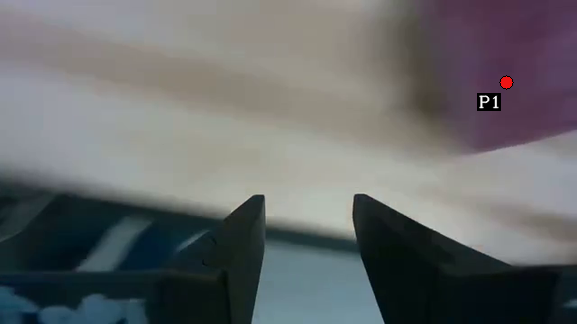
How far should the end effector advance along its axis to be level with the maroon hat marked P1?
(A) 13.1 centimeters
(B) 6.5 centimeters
B
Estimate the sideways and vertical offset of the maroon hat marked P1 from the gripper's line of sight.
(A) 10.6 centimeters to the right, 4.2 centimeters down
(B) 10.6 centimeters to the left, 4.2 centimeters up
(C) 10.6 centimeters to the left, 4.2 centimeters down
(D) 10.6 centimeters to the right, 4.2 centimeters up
D
